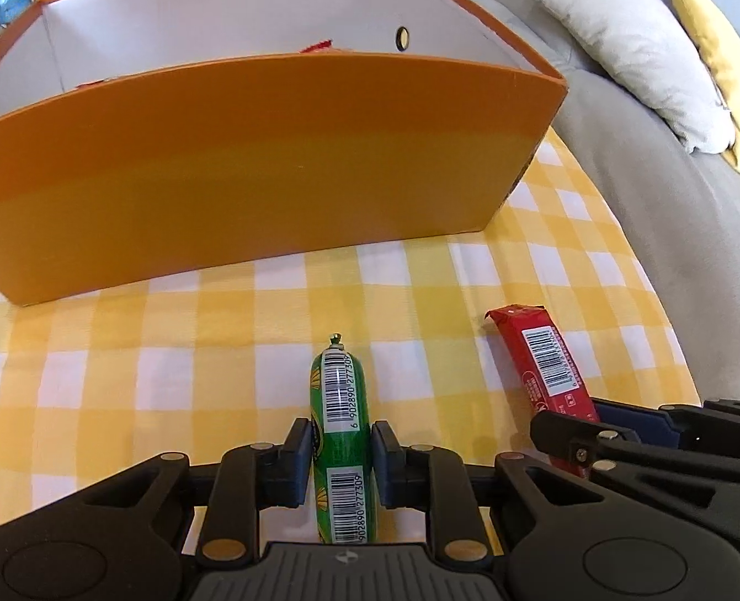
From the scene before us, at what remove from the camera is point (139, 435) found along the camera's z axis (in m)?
0.154

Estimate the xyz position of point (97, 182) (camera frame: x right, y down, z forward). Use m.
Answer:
(-0.104, -0.048, 0.130)

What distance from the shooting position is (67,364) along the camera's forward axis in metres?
0.160

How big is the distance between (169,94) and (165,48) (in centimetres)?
22.3

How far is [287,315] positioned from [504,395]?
11.6 centimetres

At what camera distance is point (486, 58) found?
21.0 centimetres

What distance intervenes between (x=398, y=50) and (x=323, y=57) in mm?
232

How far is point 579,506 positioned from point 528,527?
0.036 ft

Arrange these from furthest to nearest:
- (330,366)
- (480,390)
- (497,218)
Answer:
(497,218)
(480,390)
(330,366)

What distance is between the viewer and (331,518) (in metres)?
0.126

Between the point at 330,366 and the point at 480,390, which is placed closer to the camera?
the point at 330,366

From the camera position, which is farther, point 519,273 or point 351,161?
point 519,273

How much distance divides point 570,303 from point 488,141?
0.117 metres

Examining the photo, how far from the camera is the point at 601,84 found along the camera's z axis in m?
0.504

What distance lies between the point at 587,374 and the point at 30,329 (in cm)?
31.3

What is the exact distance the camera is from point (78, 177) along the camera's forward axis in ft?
0.404

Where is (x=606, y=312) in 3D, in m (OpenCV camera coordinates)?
(0.157, 0.005, 0.241)

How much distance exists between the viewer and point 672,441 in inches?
4.97

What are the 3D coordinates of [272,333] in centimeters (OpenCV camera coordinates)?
(-4.6, 1.5, 19.2)

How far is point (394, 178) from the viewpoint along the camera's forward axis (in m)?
0.189

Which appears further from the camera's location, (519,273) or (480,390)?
(519,273)

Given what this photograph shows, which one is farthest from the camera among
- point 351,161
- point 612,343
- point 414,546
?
point 612,343

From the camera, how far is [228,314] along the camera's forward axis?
0.632ft
